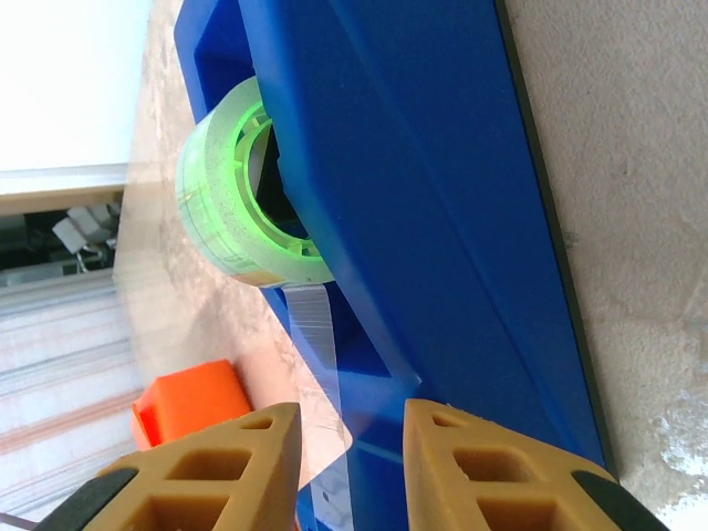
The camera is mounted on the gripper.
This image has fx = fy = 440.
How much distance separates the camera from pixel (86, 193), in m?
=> 0.709m
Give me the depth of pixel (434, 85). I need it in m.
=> 0.090m
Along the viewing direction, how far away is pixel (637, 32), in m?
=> 0.090m
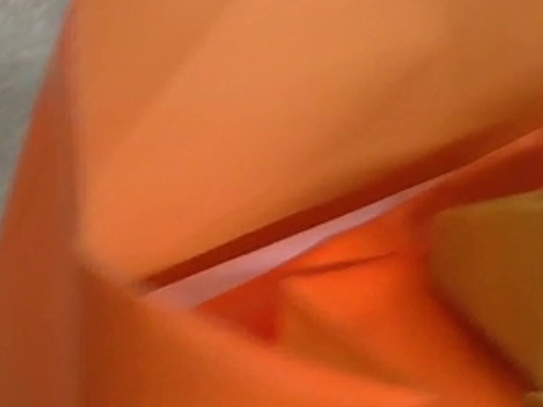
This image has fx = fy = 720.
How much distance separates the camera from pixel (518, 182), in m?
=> 0.164m
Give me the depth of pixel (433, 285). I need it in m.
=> 0.154m
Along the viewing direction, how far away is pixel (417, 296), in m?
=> 0.151m
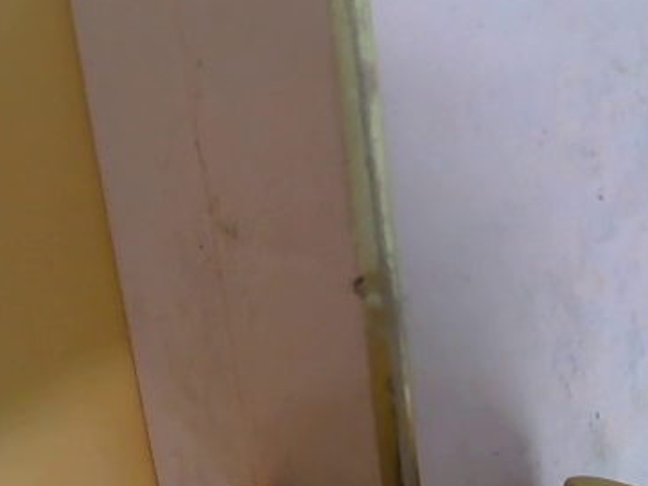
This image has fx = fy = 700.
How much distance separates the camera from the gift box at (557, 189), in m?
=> 0.089m
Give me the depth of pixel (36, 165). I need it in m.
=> 0.116m
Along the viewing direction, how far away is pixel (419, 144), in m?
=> 0.073m
